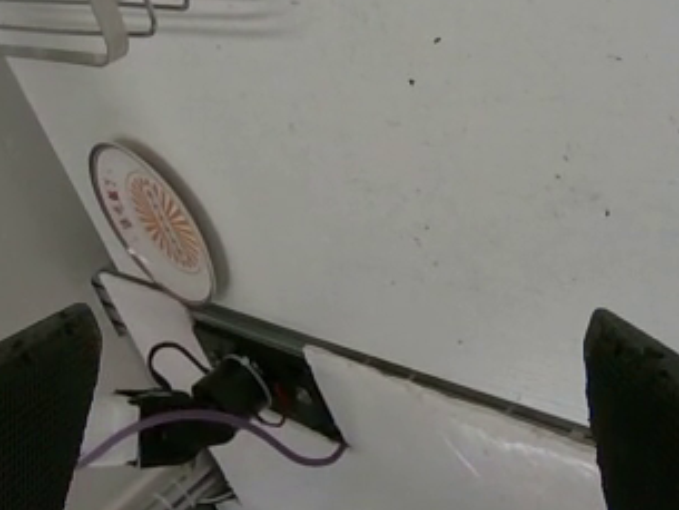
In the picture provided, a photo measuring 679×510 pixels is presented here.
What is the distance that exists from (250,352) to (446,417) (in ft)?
0.817

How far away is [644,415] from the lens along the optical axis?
11.4cm

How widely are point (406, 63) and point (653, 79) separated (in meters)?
0.149

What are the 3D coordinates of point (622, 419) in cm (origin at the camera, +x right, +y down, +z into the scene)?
(4.1, 2.4, 12.4)

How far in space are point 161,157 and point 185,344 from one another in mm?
286

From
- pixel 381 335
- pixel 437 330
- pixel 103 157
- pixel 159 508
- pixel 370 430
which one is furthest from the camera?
pixel 159 508

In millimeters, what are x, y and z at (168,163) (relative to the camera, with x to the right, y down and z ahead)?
(-149, -80, 770)

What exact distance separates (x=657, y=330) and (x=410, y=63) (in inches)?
7.68

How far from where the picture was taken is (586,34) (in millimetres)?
383

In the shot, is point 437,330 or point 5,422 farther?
point 437,330

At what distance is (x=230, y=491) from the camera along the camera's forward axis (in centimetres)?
120.1

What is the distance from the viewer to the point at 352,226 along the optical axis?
0.611m

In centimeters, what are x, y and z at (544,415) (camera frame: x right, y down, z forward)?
(13.6, 10.6, 57.5)

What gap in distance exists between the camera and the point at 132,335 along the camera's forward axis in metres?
1.097

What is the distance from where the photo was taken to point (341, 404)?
77.9cm

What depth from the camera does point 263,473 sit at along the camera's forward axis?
1.053 metres

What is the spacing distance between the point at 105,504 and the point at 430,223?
754mm

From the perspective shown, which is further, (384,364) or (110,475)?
(110,475)

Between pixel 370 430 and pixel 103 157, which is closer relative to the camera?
pixel 370 430

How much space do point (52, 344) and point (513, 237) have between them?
39.3 centimetres

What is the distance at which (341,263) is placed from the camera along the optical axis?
25.63 inches

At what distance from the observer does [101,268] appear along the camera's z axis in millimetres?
1110

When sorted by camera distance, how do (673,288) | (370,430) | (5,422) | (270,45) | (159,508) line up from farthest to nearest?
(159,508) → (370,430) → (270,45) → (673,288) → (5,422)
